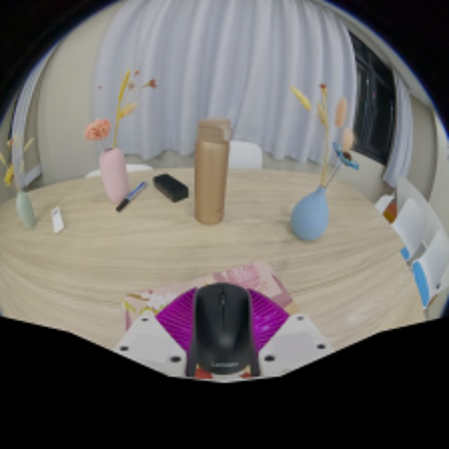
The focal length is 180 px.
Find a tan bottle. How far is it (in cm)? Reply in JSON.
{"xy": [213, 135], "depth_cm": 25.6}
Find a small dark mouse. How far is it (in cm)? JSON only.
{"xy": [221, 339], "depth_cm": 10.2}
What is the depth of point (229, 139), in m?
0.272
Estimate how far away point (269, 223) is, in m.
0.405
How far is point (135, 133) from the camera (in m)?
0.781
